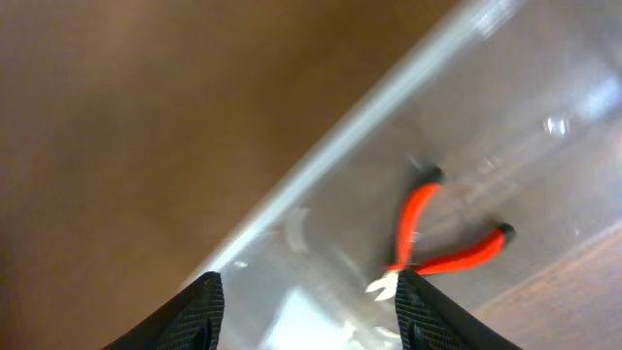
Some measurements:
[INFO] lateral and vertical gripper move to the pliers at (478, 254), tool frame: right by 0.119m, then down by 0.075m
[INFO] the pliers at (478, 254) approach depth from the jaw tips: 0.105m
